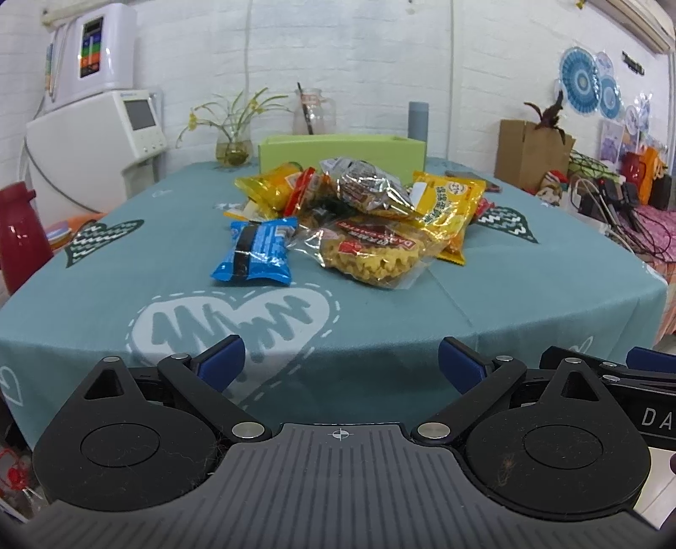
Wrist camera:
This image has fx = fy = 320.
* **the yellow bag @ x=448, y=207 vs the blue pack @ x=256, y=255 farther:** yellow bag
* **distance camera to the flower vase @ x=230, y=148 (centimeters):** 79.1
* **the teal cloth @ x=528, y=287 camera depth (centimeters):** 26.3
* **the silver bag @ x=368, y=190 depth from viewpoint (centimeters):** 29.4
